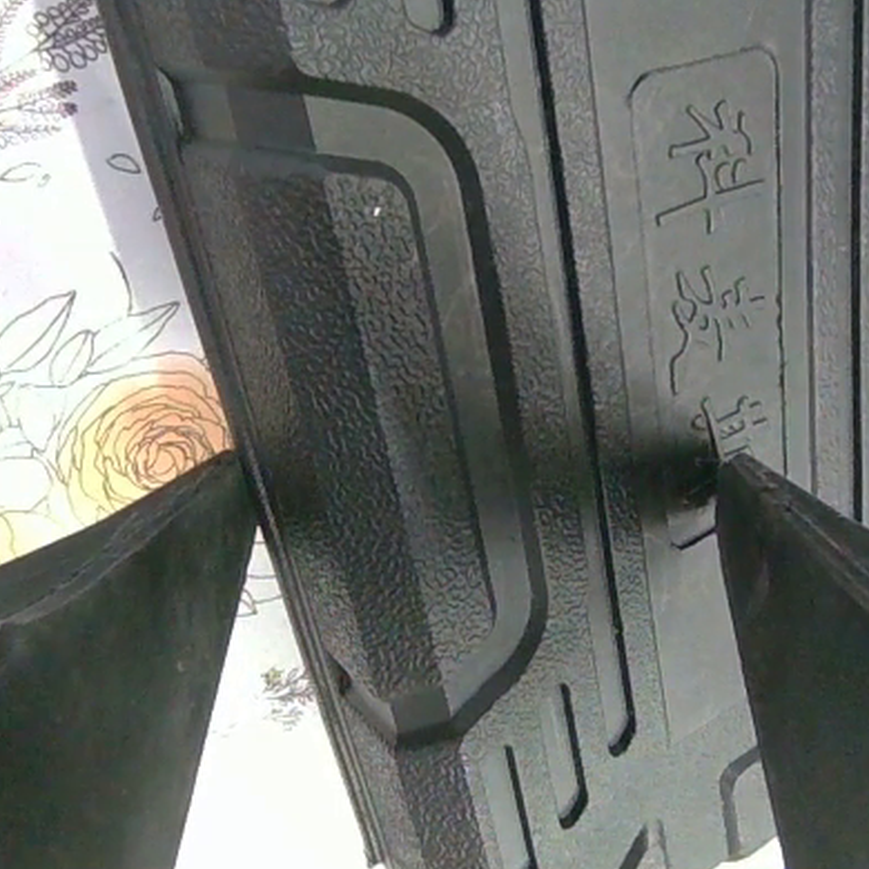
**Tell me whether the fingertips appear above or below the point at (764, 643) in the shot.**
above

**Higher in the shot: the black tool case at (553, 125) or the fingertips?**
the black tool case at (553, 125)

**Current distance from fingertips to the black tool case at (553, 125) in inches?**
2.5

